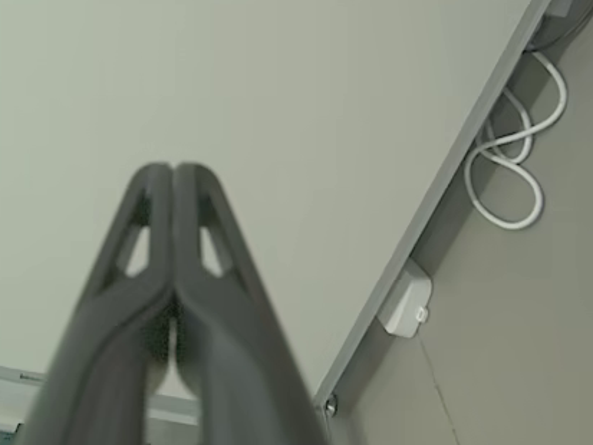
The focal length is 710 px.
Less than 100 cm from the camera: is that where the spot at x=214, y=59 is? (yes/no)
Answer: yes
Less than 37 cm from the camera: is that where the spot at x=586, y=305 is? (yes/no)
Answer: no
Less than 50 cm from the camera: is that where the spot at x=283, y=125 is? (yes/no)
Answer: no
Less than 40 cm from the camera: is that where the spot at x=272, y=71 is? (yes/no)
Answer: no
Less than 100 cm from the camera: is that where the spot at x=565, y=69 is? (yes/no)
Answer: yes
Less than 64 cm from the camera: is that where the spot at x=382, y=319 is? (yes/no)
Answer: no
